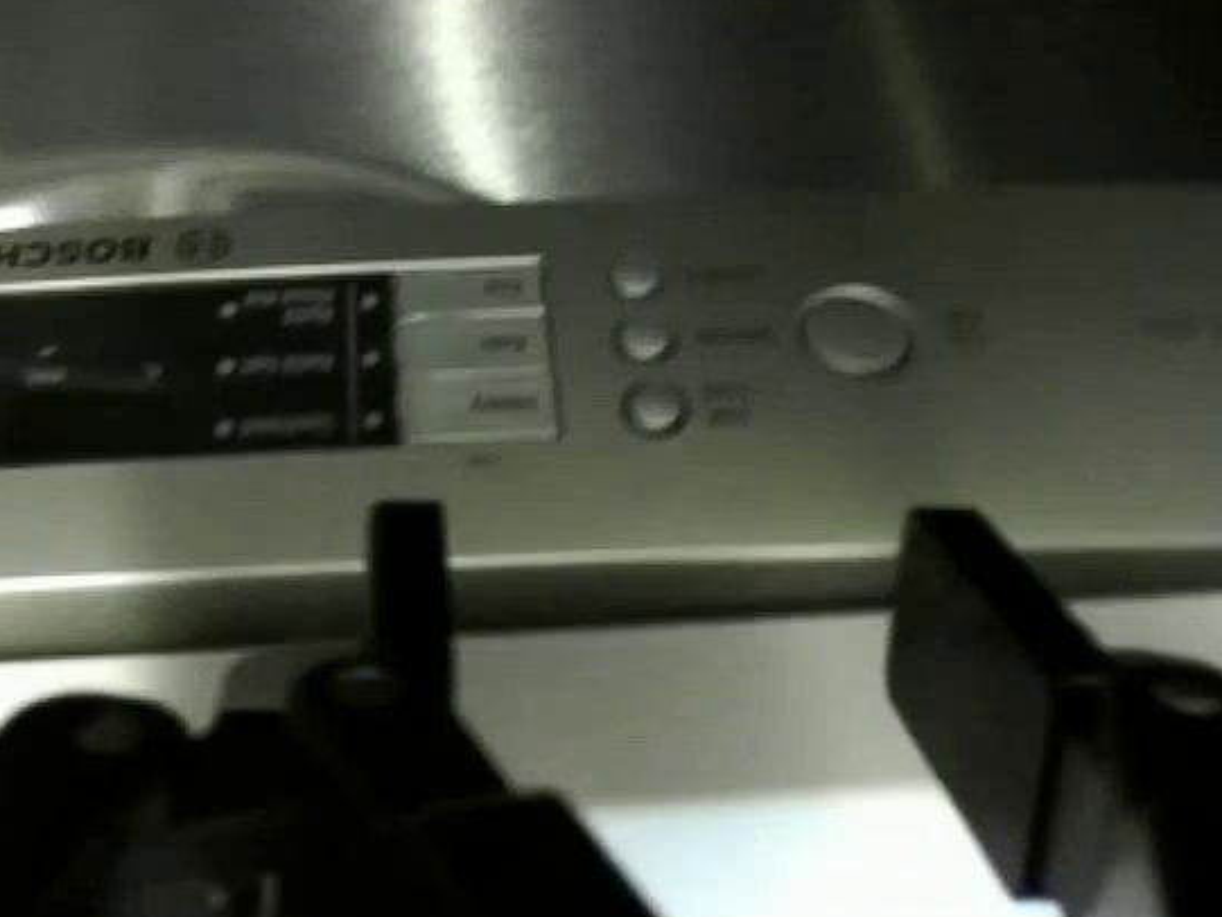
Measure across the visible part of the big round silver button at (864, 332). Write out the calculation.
Physical size ≈ 2.2 cm
Opposite edges: (798, 332), (913, 332)
Apparent size = 913 − 798 = 115 px
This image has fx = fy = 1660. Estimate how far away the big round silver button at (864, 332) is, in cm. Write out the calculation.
Depth = focal length × physical size / apparent size = 1660 × 2.2 / 115 = 31.8 cm
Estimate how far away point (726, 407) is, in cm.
31.2
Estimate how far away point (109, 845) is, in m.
0.106
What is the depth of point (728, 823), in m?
0.267
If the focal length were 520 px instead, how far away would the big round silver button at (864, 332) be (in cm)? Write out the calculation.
Depth = focal length × physical size / apparent size = 520 × 2.2 / 115 = 9.9 cm
